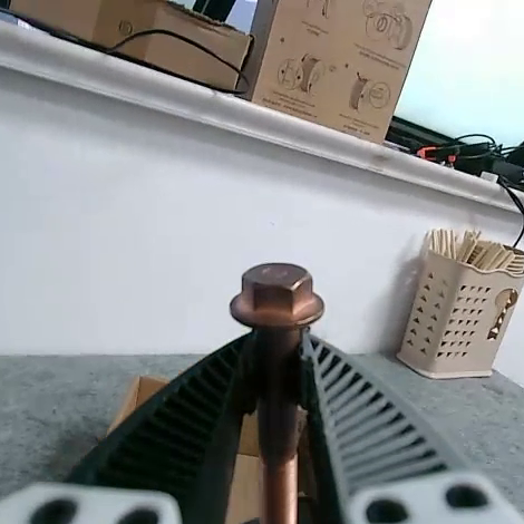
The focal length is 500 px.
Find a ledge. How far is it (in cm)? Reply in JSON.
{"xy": [162, 99], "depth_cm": 43.0}
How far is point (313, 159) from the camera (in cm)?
55.7
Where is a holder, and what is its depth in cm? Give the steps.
Location: (462, 318)
Endpoints: (444, 378), (475, 267)
Size in pixels = √((475 − 444)² + (378 − 267)²) = 115 px
Physical size ≈ 16.1 cm
Depth = focal length × physical size / size in pixels = 500 × 16.1 / 115 = 70.0 cm
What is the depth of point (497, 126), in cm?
111.3
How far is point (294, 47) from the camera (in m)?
0.481
